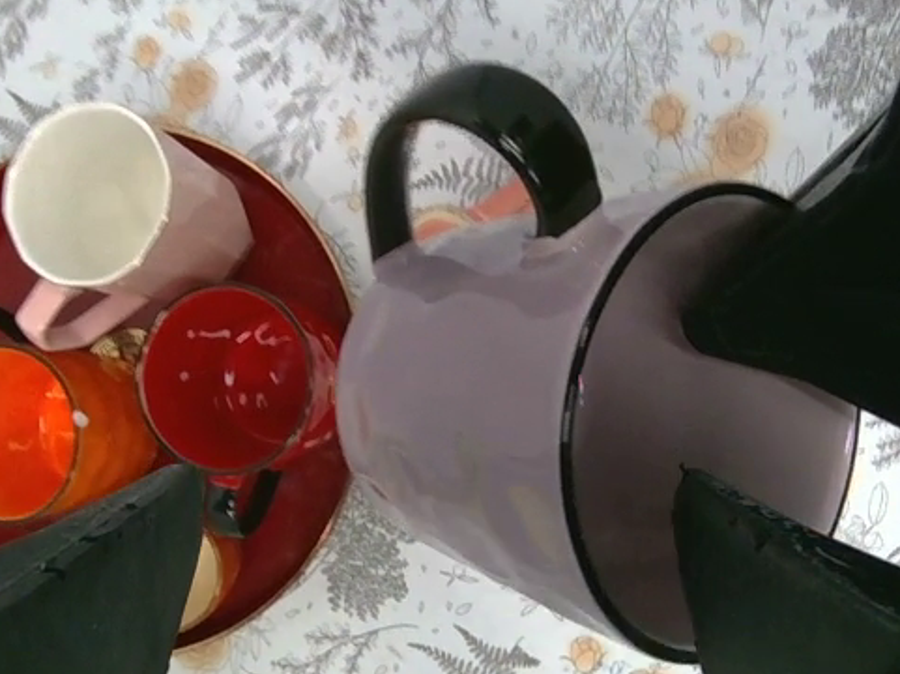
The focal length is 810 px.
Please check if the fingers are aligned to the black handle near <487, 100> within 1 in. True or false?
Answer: false
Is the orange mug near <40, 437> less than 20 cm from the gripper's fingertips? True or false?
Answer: false
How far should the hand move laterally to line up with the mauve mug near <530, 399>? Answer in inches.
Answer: 0.6 in to the right
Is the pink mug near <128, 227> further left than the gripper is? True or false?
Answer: true
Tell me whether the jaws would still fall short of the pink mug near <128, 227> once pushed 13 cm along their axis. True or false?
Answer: true
